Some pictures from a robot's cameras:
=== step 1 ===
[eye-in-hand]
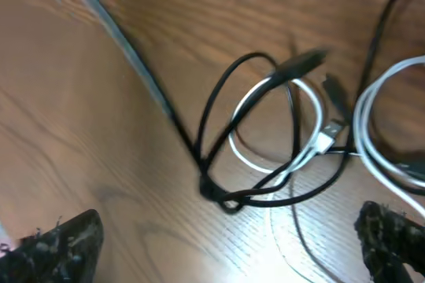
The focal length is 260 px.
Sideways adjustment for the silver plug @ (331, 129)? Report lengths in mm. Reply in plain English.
The TCP must translate sideways to align with the silver plug @ (331, 129), by 88 mm right.

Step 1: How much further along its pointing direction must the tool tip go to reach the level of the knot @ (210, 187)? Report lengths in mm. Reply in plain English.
Counting only the direction the gripper points, the knot @ (210, 187) is ahead of the jaw tips by 149 mm.

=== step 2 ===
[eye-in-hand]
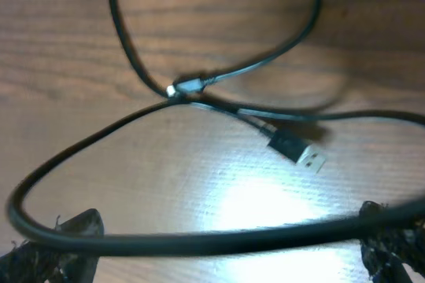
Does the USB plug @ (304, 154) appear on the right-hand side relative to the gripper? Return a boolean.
true

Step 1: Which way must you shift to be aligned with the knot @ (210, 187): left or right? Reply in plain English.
To bring the tool in line with the knot @ (210, 187), nudge it left.

